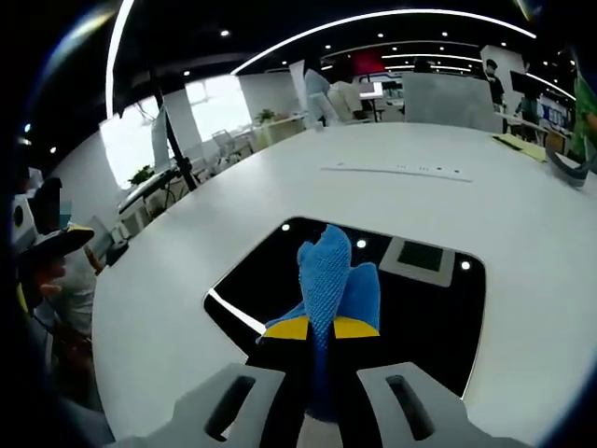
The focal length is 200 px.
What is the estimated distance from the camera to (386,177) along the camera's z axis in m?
0.299

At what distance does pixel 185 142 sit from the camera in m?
3.459

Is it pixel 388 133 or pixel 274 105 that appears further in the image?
pixel 274 105

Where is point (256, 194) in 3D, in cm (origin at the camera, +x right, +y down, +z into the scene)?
(-10.4, -6.7, 37.3)

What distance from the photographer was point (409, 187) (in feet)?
0.851

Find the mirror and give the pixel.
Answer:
[424, 323]

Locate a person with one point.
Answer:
[47,271]

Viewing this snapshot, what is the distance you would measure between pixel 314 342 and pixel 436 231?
0.548 ft

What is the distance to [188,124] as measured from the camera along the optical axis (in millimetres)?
3405

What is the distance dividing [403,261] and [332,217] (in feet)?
0.370

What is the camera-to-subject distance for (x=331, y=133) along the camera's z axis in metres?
0.736

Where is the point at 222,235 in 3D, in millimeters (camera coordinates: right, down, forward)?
(-132, 10, 277)

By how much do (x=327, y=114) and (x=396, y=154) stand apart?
5.303ft

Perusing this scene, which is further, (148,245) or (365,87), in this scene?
(365,87)

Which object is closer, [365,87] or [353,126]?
[353,126]

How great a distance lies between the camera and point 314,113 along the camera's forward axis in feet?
5.899

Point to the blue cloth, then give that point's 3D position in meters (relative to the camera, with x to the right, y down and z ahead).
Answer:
(331, 271), at (0.013, 0.025, 0.114)

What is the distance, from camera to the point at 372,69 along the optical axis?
188.1cm

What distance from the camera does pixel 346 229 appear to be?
0.209 m

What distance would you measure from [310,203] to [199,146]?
183.88 inches
